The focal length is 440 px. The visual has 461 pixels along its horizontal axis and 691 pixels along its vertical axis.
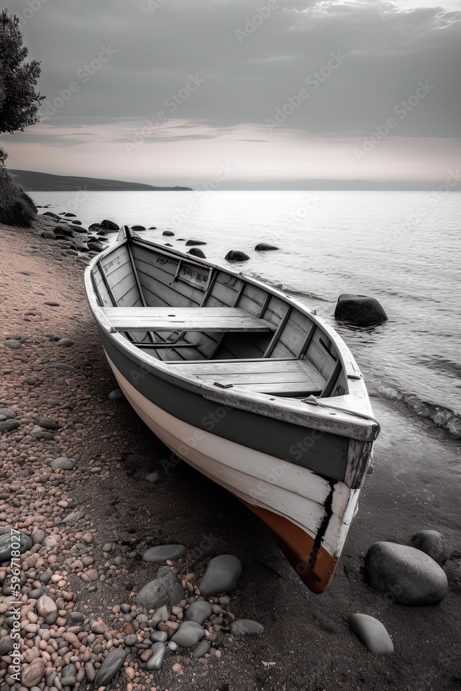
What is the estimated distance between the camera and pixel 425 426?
23.8 feet

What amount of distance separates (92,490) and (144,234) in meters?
39.0

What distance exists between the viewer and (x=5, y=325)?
8125mm

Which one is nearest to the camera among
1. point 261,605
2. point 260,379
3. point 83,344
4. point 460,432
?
point 261,605

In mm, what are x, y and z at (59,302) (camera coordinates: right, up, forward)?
(-4258, 1073, 10852)

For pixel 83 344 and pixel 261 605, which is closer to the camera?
pixel 261 605

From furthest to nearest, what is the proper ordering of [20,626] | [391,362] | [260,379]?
[391,362], [260,379], [20,626]

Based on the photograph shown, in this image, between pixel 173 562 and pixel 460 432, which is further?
pixel 460 432

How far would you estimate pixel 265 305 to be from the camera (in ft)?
22.0

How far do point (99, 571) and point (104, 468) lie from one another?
4.57ft

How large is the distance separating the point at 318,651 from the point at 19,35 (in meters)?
27.0

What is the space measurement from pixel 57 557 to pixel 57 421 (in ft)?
7.10

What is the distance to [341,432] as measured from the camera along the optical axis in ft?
9.25

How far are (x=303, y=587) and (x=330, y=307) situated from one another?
13.3m

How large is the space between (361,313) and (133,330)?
9.61 metres

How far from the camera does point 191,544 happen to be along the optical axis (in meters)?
4.01

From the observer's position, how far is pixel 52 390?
6270 millimetres

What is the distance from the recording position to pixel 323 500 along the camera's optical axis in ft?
10.2

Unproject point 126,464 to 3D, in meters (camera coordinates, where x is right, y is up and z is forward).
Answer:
(-1.19, -1.37, 5.02)

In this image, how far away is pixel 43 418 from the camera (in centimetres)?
547

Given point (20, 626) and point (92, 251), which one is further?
point (92, 251)

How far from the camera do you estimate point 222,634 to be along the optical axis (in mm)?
3227

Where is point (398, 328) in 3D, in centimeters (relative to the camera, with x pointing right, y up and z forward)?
(516, 52, 1342)
